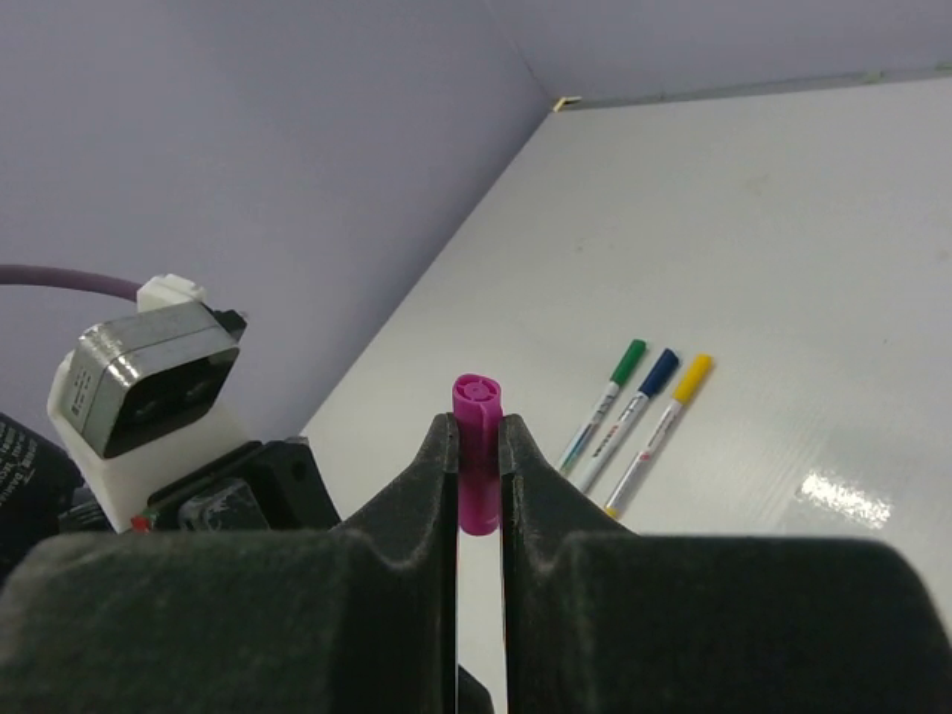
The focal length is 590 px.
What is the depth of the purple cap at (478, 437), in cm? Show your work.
Actual span ≈ 3.9 cm
Endpoints: (475, 374), (484, 535)
Apparent span = √((484 - 475)² + (535 - 374)²) = 161 px
Depth = focal length × actual span / apparent span = 590 × 3.9 / 161 = 14.3 cm
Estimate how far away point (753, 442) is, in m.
0.38
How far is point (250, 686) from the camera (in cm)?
3.1
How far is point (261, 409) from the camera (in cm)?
73.8
